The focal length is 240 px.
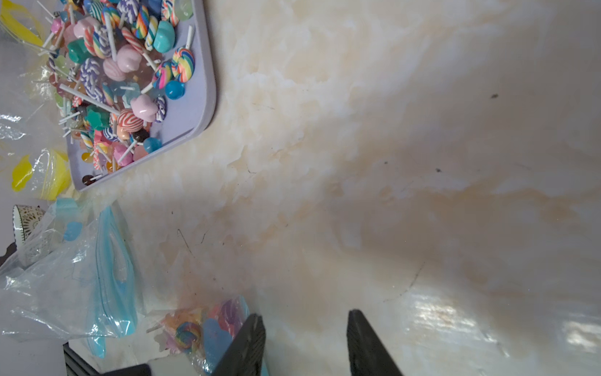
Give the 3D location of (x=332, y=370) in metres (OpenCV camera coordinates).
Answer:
(0.021, 0.112, 0.158)

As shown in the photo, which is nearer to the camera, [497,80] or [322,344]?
[497,80]

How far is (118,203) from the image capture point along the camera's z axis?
346 millimetres

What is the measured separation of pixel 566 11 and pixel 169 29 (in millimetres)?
259

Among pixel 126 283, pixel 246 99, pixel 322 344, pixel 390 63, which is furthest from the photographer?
pixel 126 283

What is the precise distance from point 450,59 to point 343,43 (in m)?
0.057

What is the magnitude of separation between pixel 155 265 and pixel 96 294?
0.114 metres

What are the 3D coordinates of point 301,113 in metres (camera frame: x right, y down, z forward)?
(0.001, -0.045, 0.158)

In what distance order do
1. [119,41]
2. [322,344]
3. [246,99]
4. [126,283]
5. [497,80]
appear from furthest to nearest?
[126,283], [119,41], [246,99], [322,344], [497,80]

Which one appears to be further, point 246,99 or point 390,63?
point 246,99

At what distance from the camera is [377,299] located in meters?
0.137

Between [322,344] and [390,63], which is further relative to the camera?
[322,344]

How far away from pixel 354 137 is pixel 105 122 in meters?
0.296

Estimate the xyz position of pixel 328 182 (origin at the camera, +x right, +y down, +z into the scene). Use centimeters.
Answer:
(1.7, -0.3, 15.0)

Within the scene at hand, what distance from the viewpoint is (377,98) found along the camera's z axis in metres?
0.129

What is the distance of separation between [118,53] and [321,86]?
8.23 inches

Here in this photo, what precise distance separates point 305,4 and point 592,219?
169 mm

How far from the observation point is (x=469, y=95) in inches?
4.17

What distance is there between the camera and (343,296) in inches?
5.90

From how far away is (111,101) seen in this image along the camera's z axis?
260mm

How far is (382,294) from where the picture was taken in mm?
135

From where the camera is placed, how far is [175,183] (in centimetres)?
25.4

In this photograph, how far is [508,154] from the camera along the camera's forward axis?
9.9 cm
